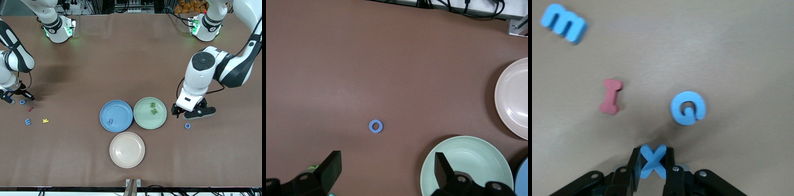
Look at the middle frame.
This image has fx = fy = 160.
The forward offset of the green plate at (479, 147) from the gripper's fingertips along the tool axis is 19.1 centimetres.
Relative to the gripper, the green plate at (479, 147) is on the right.
